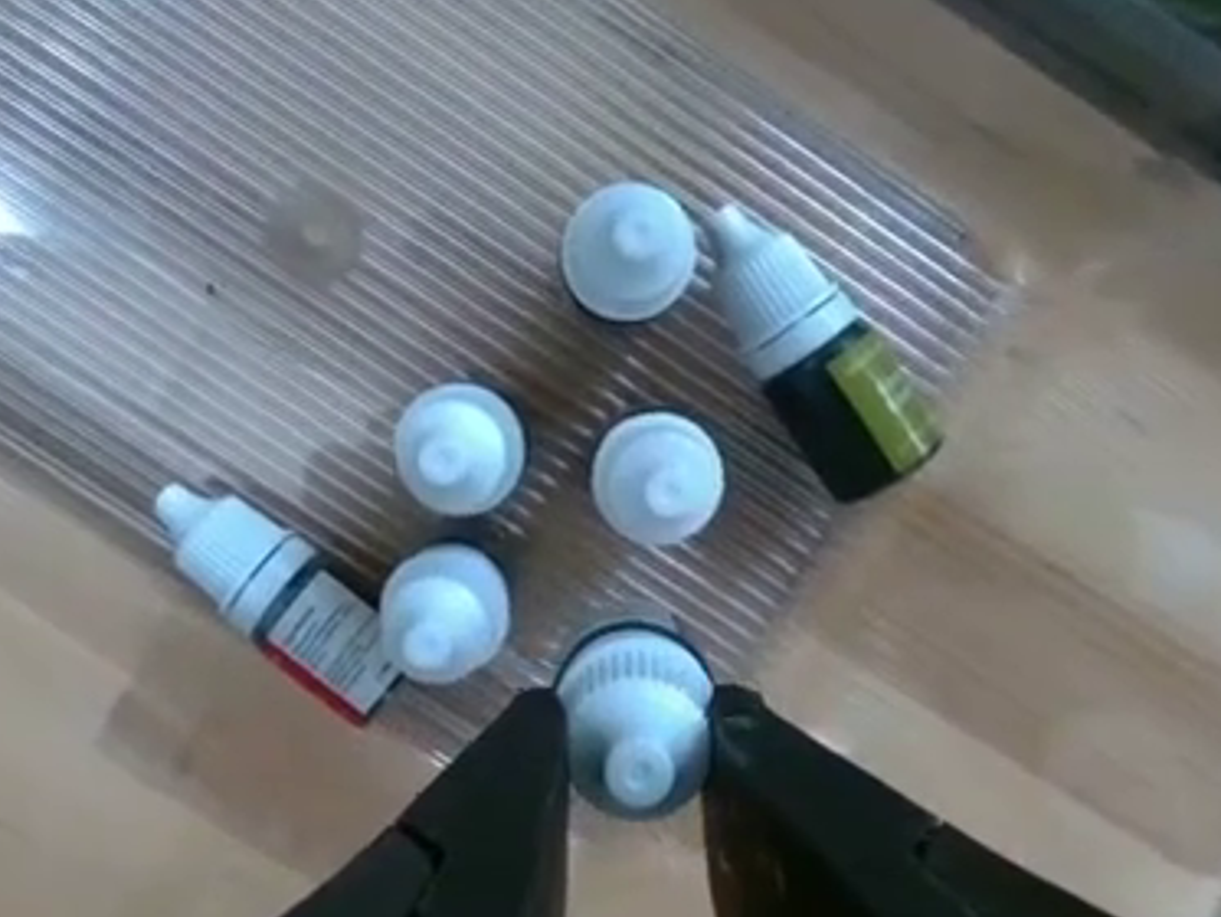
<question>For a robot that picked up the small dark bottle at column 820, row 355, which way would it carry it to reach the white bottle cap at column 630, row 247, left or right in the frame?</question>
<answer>left</answer>
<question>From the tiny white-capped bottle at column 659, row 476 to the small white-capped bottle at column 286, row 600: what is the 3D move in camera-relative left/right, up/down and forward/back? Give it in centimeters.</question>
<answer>5.3 cm left, 1.7 cm down and 2.8 cm forward</answer>
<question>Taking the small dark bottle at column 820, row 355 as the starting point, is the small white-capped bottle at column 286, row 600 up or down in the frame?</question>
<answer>down</answer>
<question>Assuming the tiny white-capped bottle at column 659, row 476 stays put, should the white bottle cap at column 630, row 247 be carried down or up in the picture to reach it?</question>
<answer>down</answer>
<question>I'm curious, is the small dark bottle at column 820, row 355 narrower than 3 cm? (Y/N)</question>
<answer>Y</answer>
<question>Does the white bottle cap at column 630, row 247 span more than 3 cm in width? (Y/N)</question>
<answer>N</answer>
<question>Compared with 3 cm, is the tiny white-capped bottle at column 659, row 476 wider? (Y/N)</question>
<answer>N</answer>
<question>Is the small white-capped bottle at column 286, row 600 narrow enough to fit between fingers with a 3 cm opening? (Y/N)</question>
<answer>Y</answer>
